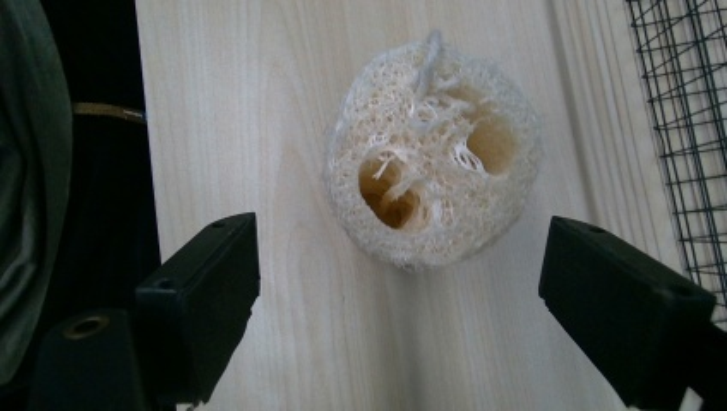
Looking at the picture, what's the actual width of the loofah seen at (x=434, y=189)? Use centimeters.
5.8cm
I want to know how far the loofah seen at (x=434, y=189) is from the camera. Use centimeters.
10.2cm
